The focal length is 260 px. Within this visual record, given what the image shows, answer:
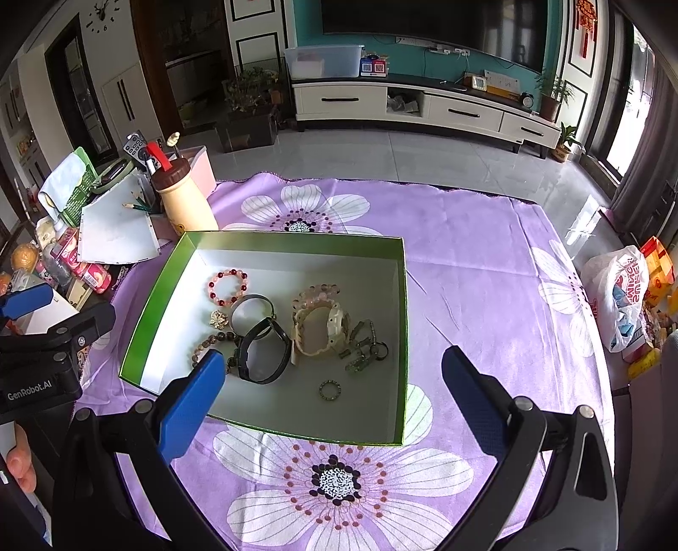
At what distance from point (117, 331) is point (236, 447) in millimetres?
262

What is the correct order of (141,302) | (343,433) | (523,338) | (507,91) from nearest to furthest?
1. (343,433)
2. (523,338)
3. (141,302)
4. (507,91)

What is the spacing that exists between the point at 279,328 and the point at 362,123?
5.706ft

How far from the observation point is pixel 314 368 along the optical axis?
0.870 ft

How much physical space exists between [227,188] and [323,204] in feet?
0.70

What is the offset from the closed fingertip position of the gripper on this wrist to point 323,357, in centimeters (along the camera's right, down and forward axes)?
(-1.3, 5.1, 14.1)

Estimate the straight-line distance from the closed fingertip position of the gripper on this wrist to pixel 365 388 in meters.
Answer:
0.15

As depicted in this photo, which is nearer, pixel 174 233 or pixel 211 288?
pixel 211 288

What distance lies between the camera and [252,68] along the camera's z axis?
1.39 metres

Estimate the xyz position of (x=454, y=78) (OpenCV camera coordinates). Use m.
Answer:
(0.894, -1.470, 1.382)

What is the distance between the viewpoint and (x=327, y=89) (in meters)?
1.35

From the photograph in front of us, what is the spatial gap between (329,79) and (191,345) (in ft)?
5.52

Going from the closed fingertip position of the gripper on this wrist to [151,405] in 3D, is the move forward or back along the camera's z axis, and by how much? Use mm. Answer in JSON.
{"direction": "back", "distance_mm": 67}

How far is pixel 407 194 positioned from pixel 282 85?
1.59 metres

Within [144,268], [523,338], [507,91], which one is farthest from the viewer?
[507,91]

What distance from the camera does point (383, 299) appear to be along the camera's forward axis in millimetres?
310

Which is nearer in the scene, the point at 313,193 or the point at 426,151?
the point at 313,193

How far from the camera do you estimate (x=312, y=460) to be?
20.7 cm

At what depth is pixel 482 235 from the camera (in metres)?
0.38

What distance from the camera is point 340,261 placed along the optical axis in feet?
1.03

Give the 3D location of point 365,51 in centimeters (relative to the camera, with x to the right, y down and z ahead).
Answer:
(20.2, -151.7, 127.9)

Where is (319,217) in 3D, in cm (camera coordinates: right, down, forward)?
(-2.5, -9.2, 40.8)

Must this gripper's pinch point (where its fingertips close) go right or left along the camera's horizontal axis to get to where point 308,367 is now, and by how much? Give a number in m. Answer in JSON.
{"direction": "left", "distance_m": 0.030}

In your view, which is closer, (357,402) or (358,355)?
(357,402)

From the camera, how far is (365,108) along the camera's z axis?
144.7 centimetres

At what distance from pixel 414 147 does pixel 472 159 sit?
15.70 inches

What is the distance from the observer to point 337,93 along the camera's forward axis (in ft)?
4.50
